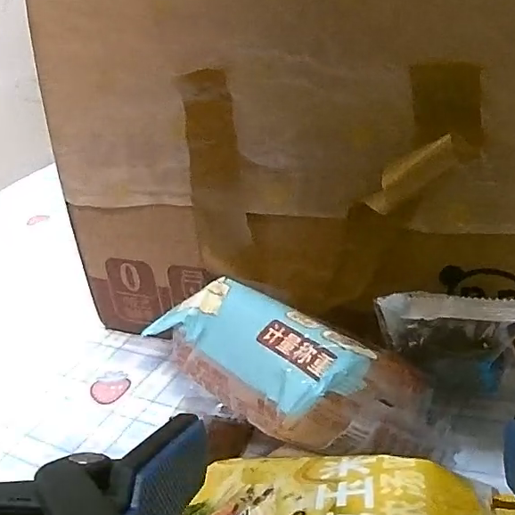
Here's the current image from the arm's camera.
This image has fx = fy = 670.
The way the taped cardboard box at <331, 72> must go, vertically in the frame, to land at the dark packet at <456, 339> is down.
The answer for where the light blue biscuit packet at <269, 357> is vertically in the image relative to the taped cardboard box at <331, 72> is down.
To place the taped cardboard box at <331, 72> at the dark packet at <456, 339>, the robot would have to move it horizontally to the right in the image.
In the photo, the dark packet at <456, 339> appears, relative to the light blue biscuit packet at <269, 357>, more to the right.
